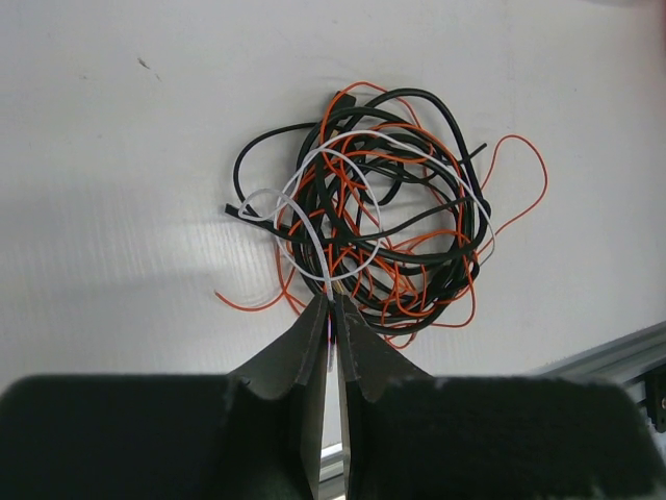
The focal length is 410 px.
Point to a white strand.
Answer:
(328, 284)

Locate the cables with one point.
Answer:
[375, 234]

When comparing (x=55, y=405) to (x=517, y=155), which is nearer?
(x=55, y=405)

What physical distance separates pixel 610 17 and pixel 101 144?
18.95 inches

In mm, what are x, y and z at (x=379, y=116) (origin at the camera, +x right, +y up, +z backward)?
(31, 99, -287)

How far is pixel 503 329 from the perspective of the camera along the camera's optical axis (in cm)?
36.4

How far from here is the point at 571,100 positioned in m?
0.390

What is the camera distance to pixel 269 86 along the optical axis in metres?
0.272

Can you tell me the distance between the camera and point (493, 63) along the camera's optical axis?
1.147 ft

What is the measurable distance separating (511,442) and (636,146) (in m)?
0.524

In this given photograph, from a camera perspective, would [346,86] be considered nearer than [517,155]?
Yes

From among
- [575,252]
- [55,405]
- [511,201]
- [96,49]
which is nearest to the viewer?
[55,405]

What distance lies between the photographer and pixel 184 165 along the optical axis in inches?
9.94

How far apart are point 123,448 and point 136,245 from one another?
0.777 feet

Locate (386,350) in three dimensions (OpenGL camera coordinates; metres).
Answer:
(0.012, -0.021, -0.093)

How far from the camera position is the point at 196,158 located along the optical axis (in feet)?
0.836

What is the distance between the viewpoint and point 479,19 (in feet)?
1.120

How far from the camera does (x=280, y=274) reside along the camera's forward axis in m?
0.278

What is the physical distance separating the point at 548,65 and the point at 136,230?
0.381 meters
